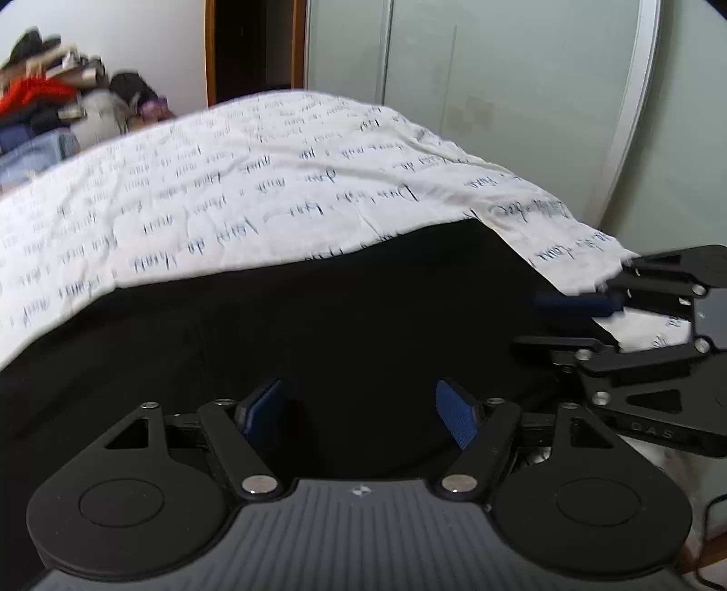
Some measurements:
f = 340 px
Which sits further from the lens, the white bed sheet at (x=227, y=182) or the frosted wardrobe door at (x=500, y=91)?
The frosted wardrobe door.
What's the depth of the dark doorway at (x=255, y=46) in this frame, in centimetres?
260.7 centimetres.
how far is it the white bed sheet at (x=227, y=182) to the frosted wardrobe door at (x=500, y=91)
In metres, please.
0.608 metres.
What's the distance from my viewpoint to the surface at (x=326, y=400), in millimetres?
161 millimetres.
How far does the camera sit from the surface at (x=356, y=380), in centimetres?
17.0 centimetres.
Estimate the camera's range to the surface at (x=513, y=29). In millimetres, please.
484 millimetres.
